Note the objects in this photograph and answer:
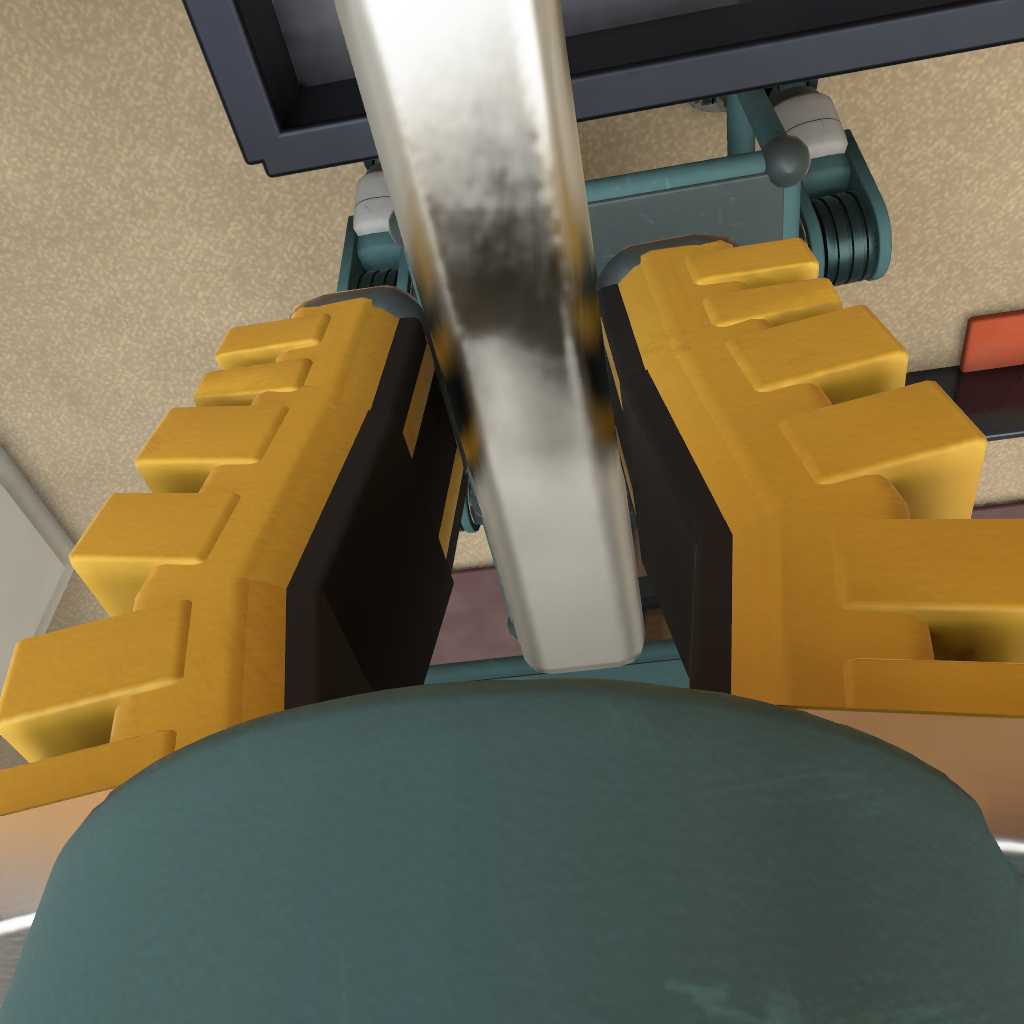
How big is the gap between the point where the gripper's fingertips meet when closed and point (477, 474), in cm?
1.6

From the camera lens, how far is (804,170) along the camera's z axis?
63.1 centimetres

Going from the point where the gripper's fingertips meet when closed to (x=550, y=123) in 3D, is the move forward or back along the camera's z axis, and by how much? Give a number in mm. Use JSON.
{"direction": "back", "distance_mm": 22}

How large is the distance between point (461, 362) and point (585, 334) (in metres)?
0.016

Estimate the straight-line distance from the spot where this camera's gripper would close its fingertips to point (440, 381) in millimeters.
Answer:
13

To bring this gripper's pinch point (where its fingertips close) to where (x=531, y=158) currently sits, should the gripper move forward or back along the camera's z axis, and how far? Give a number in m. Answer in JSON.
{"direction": "back", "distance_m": 0.020}

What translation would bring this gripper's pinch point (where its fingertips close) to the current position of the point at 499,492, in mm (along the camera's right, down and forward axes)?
(-4, 9, 14)

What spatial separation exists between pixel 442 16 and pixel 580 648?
99 mm

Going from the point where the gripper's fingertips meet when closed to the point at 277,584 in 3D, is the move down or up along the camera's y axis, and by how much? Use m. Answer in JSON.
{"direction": "down", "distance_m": 0.018}

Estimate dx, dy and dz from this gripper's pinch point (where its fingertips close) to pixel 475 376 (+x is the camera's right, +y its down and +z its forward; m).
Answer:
(-0.007, -0.006, 0.000)

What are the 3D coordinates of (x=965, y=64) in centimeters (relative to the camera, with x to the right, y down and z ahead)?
(51.6, -50.9, 105.7)

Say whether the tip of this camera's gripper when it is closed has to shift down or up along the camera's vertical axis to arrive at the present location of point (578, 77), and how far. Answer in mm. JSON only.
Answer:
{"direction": "up", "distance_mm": 113}

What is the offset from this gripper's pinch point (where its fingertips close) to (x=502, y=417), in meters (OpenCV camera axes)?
(-0.003, -0.001, 0.004)

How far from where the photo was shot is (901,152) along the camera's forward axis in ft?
3.701

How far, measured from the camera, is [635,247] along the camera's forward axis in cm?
11.0

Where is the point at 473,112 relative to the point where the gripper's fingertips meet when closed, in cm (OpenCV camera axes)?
(-0.6, -2.9, -2.3)

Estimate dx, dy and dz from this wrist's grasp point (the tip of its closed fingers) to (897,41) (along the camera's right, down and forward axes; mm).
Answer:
(106, -120, 141)

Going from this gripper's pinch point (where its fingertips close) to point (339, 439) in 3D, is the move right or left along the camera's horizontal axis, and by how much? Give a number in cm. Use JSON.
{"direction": "left", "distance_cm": 2.0}

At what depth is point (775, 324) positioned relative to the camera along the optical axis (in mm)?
96

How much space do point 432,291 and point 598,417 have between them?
0.028 m
